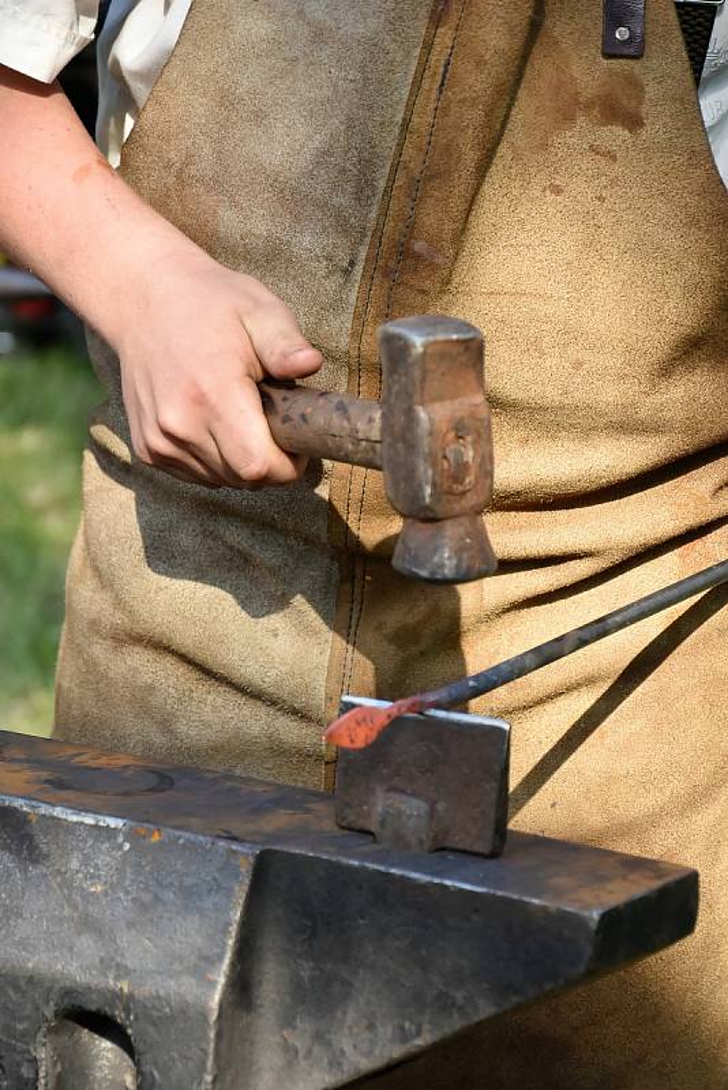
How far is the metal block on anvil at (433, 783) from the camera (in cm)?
194.1
